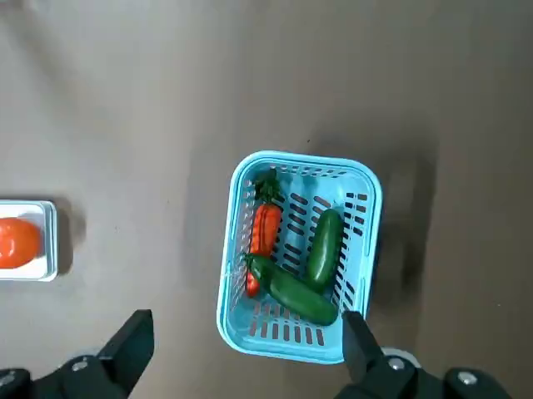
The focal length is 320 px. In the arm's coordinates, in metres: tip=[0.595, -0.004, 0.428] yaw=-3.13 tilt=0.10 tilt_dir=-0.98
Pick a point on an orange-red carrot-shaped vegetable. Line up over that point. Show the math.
Orange-red carrot-shaped vegetable: at (265, 229)
Where the gripper would land: (276, 225)
Gap right in the image ≈ -0.018 m
Gap up in the image ≈ -0.007 m
Image right, in the arm's axes = (cos(yaw), sin(yaw)) = (cos(-3.13), sin(-3.13)) = (-1.000, -0.012)
Image up, in the arm's axes = (-sin(yaw), cos(yaw)) = (0.012, -1.000)
Move = gap right × image right + gap up × image up = -0.018 × (-1.000, -0.012) + (-0.007) × (0.012, -1.000) = (0.018, 0.007) m
Goal = tip + move = (0.595, -0.004) + (0.018, 0.007) = (0.613, 0.003) m
Distance to move = √(0.018² + 0.007²) = 0.019 m
Lined up before the move (within 0.02 m)? 0.019 < 0.02, so yes
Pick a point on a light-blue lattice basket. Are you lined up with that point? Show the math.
Light-blue lattice basket: at (236, 275)
Where the gripper would land: (276, 225)
Gap right in the image ≈ -0.058 m
Gap up in the image ≈ -0.069 m
Image right, in the arm's axes = (cos(yaw), sin(yaw)) = (cos(-3.13), sin(-3.13)) = (-1.000, -0.012)
Image up, in the arm's axes = (-sin(yaw), cos(yaw)) = (0.012, -1.000)
Move = gap right × image right + gap up × image up = -0.058 × (-1.000, -0.012) + (-0.069) × (0.012, -1.000) = (0.057, 0.070) m
Goal = tip + move = (0.595, -0.004) + (0.057, 0.070) = (0.652, 0.066) m
Distance to move = √(0.057² + 0.070²) = 0.090 m
Lined up (within 0.02 m)? 0.090 ≥ 0.02, so no
